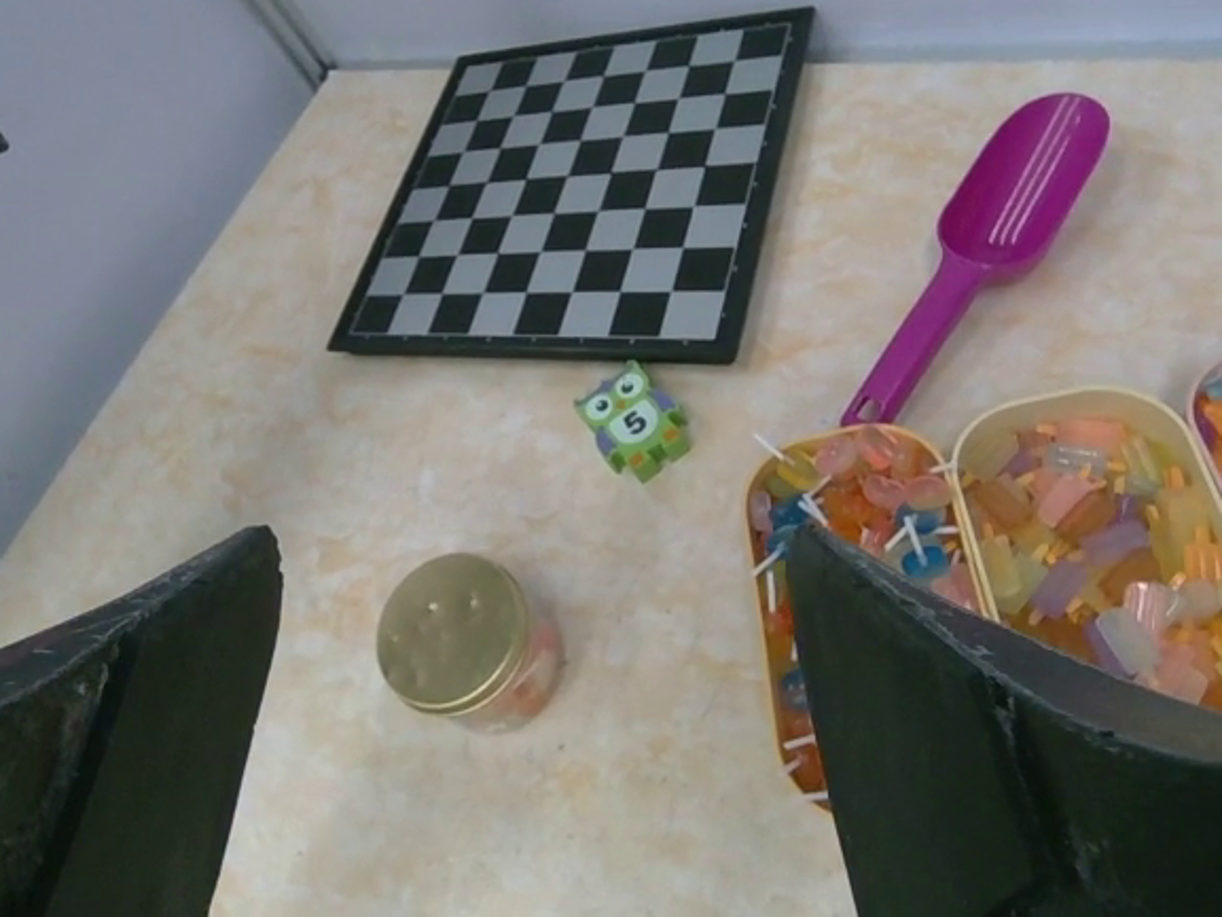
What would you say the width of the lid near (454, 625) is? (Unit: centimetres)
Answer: 8.3 centimetres
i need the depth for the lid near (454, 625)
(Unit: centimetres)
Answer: It's about 47.2 centimetres away.
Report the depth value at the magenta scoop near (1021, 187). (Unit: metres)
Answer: The camera is 0.503 metres from the magenta scoop near (1021, 187).
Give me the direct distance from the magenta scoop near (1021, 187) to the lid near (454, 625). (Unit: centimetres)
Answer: The distance is about 39.0 centimetres.
